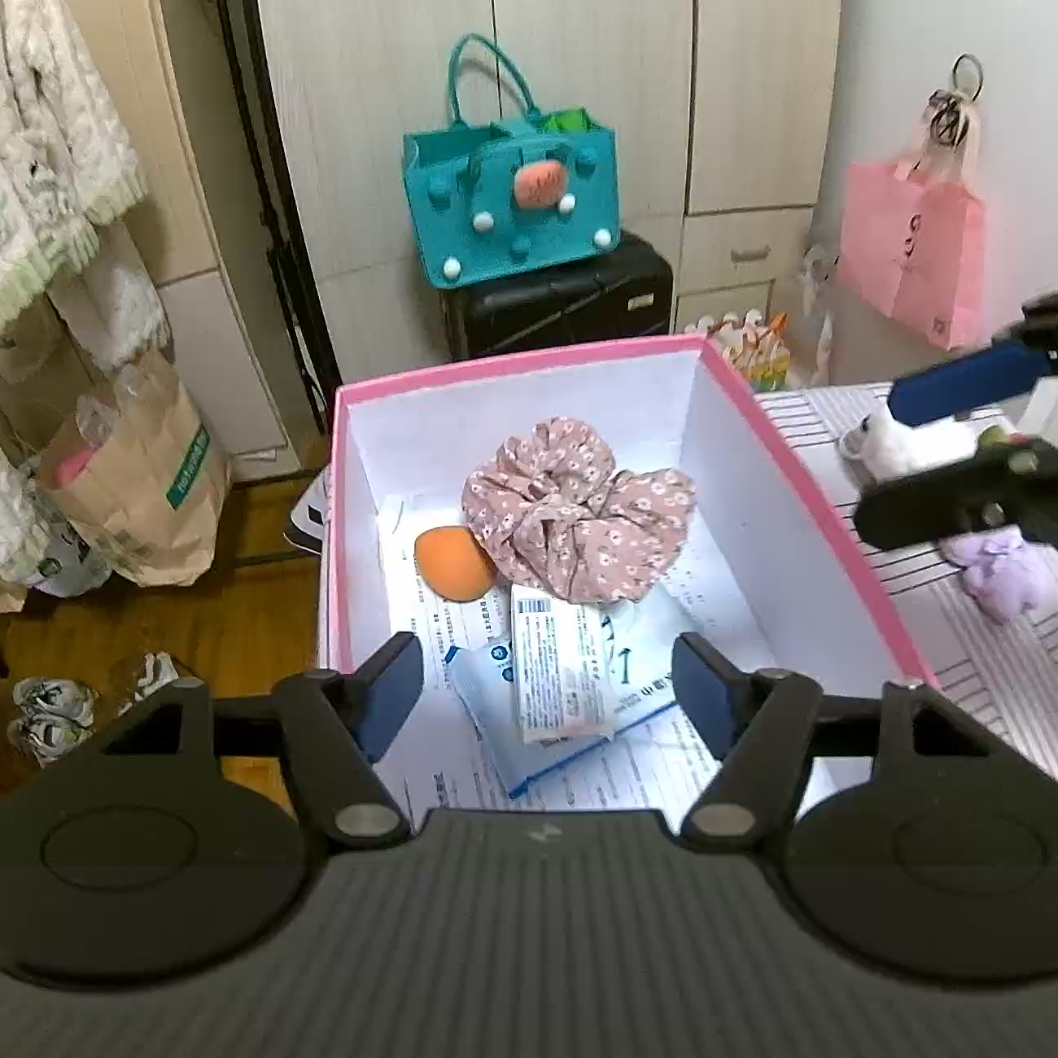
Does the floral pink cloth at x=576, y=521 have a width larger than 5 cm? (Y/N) Y.
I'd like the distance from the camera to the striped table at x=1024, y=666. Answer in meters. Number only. 0.278
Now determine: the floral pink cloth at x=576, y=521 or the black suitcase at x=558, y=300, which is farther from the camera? black suitcase
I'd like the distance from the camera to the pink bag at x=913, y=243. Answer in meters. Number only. 0.801
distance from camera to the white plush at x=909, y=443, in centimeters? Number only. 33.1
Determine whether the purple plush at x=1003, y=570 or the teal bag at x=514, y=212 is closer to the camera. purple plush
